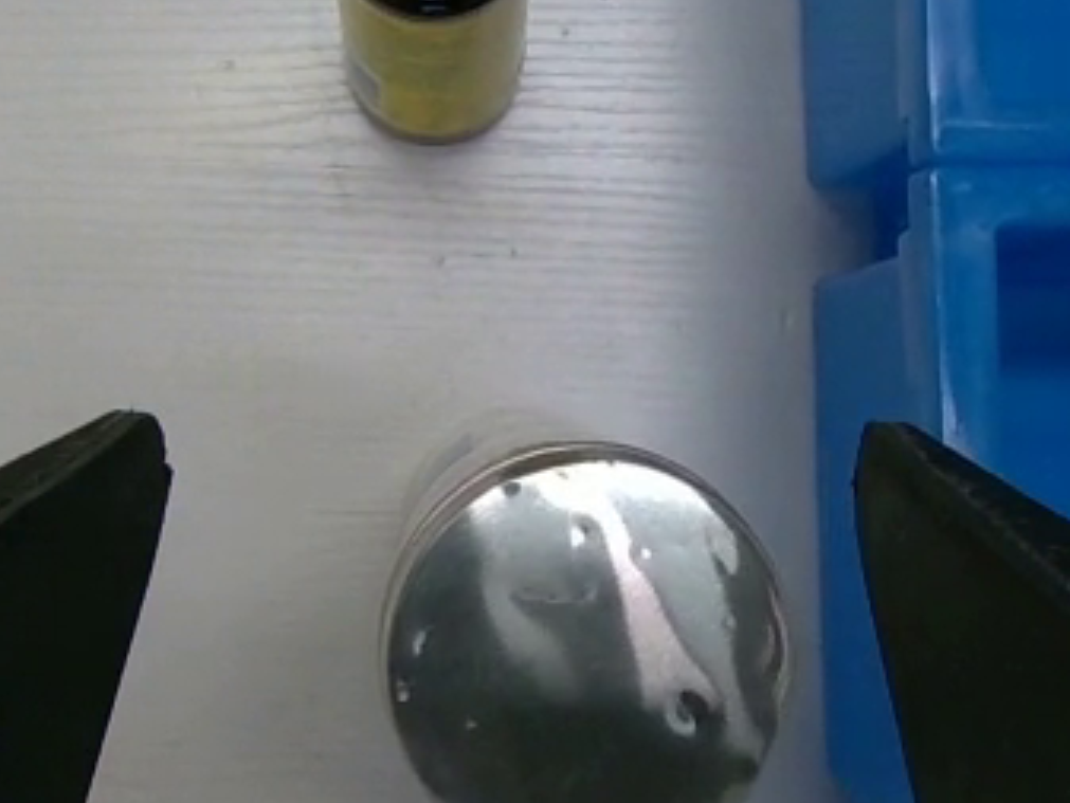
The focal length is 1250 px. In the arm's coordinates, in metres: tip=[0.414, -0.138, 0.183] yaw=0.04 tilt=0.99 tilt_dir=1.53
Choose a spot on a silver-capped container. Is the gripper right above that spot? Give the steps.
Silver-capped container: pixel (582, 620)
Where the gripper would land: (450, 440)
Error right in the picture ≈ 0.013 m
Error up in the picture ≈ -0.024 m
Picture right, in the arm's axes = (cos(yaw), sin(yaw)) = (cos(0.04), sin(0.04)) = (0.999, 0.040)
Picture up, in the arm's axes = (-sin(yaw), cos(yaw)) = (-0.040, 0.999)
Move = error right × picture right + error up × picture up = 0.013 × (0.999, 0.040) + (-0.024) × (-0.040, 0.999) = (0.014, -0.023) m
Goal = tip + move = (0.414, -0.138) + (0.014, -0.023) = (0.428, -0.161) m
Distance to move = √(0.014² + (-0.023)²) = 0.027 m
Lined up (within 0.02 m)? 0.027 ≥ 0.02, so no
